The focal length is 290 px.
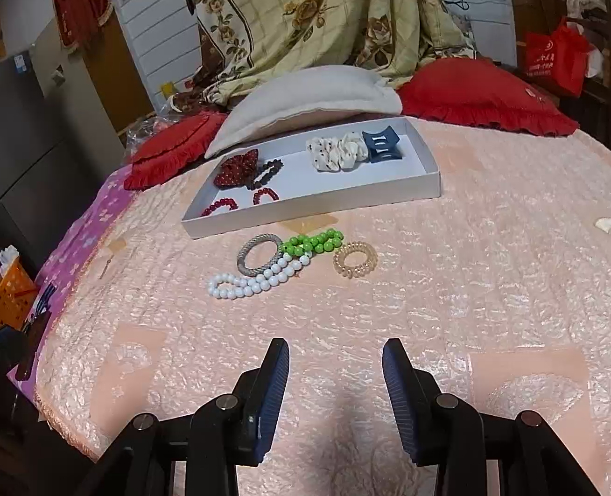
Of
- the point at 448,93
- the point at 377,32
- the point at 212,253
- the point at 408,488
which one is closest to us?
the point at 408,488

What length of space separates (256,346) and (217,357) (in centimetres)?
3.9

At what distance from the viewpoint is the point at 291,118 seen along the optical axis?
52.8 centimetres

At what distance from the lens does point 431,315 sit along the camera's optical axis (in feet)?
0.666

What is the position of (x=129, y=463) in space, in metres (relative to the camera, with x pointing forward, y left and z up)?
(0.050, 0.050, -0.055)

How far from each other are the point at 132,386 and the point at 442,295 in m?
0.308

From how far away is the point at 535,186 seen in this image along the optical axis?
27.4 centimetres

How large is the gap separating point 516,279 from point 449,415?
0.644 feet

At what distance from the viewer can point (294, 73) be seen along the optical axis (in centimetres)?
58.7

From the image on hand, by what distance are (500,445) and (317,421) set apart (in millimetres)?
141

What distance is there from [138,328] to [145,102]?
1.430 meters

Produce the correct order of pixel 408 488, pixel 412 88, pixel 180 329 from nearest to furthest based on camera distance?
pixel 408 488 → pixel 180 329 → pixel 412 88

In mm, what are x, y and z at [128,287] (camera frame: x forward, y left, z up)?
(356, 257, -50)

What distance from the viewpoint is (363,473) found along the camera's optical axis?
13.4 centimetres

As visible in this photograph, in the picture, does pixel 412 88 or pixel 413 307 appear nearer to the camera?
pixel 413 307

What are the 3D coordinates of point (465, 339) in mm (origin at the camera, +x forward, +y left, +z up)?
(179, -116, -66)

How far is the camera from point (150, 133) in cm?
99.7

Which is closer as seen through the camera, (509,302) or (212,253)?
(509,302)

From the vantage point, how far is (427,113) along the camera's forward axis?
48.0 cm

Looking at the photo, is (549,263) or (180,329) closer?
(549,263)

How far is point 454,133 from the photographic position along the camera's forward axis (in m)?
0.418

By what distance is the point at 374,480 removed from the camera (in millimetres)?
129

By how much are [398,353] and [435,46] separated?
3.841 ft
